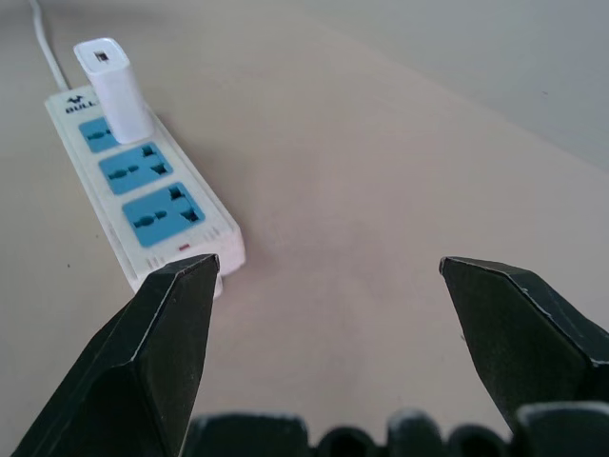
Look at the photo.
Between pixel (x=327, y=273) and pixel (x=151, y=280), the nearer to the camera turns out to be pixel (x=151, y=280).
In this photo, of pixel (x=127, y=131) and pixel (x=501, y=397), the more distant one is pixel (x=127, y=131).
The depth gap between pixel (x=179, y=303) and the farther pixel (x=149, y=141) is 16 cm.
